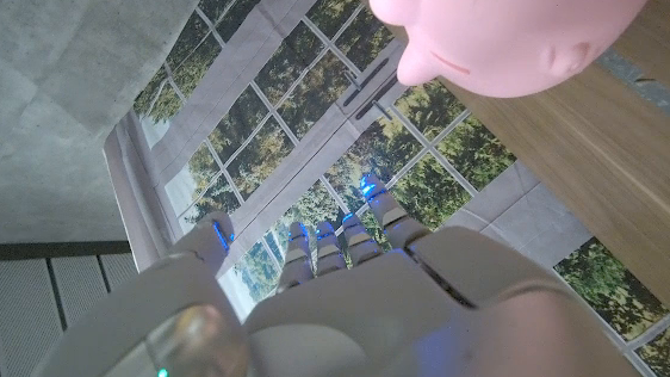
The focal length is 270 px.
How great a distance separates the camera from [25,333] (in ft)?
3.013

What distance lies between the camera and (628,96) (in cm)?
23.4

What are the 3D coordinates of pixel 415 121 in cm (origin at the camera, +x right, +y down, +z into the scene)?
(15.4, -11.9, 53.6)

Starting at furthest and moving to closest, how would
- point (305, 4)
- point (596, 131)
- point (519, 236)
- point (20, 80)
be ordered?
point (20, 80), point (305, 4), point (519, 236), point (596, 131)

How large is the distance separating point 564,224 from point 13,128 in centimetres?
146.8

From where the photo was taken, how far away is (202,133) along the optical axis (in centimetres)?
74.4

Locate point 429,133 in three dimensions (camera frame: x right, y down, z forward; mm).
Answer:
(177, -95, 524)

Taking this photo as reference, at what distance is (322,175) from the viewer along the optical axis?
0.585 metres

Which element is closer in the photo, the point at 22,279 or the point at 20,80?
the point at 20,80

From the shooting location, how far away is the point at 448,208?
49.0 centimetres

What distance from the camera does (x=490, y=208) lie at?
0.469m

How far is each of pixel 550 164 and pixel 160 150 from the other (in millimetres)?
934

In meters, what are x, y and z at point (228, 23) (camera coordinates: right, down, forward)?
(-0.310, -0.435, 0.778)

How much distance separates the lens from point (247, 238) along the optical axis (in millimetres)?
625

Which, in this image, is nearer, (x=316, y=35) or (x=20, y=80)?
(x=316, y=35)

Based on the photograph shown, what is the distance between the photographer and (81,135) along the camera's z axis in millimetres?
935

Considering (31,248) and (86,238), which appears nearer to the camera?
(31,248)

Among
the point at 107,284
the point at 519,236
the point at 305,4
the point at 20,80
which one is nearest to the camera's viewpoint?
the point at 519,236

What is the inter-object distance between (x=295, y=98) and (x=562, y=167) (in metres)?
0.512

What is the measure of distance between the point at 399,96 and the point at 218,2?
2.090ft

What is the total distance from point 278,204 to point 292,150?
119mm

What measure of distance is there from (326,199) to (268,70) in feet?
1.160

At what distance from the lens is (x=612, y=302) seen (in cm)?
39.8
